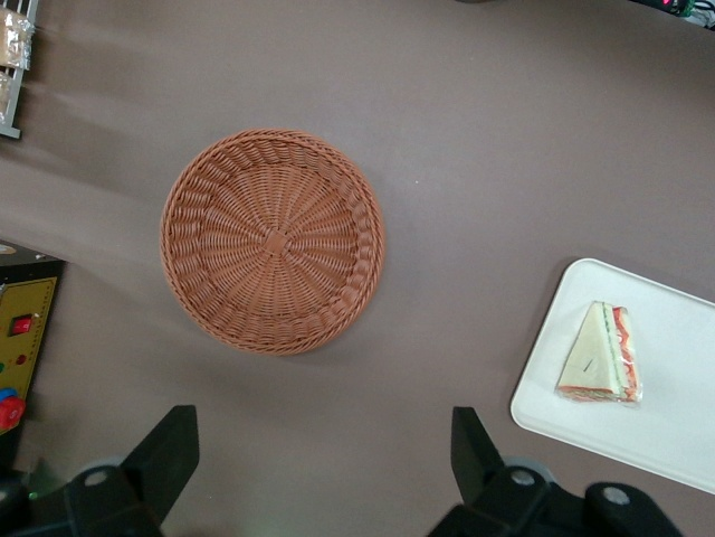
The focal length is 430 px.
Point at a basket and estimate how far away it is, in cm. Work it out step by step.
Location: (274, 229)
Edge pixels: (273, 130), (273, 354)
Span in pixels = 354 - 130 = 224 px
True span ~ 28.8 cm
Distance = focal length * true span / span in pixels = 430 * 28.8 / 224 = 55.3 cm
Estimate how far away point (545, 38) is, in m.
0.587
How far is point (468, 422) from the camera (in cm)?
13.3
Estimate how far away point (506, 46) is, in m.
0.588
